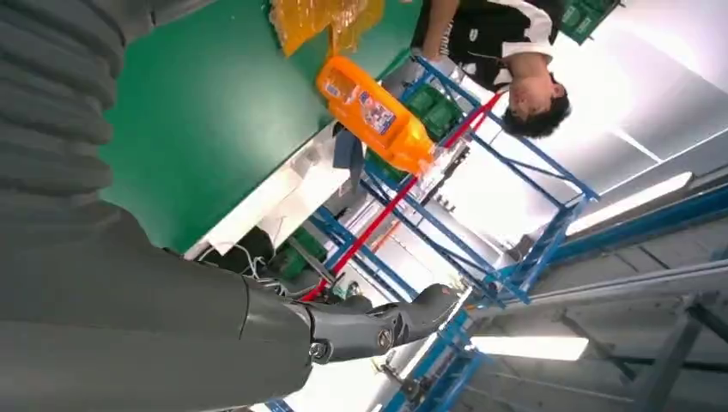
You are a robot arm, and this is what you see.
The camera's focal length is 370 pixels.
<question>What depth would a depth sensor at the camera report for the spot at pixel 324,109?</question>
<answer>83.6 cm</answer>
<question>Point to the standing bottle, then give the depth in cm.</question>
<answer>373,112, 67.8 cm</answer>
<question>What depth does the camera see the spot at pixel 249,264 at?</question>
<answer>87.1 cm</answer>
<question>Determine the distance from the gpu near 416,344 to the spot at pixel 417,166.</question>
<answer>I can't see the gpu here.</answer>
